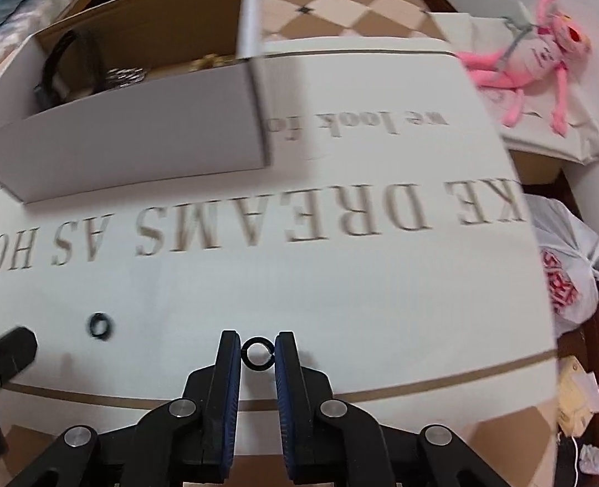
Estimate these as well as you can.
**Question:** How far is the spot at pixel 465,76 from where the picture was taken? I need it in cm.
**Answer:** 21.9 cm

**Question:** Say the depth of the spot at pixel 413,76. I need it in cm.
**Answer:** 21.5 cm

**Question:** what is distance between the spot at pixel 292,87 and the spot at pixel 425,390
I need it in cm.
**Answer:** 19.3 cm

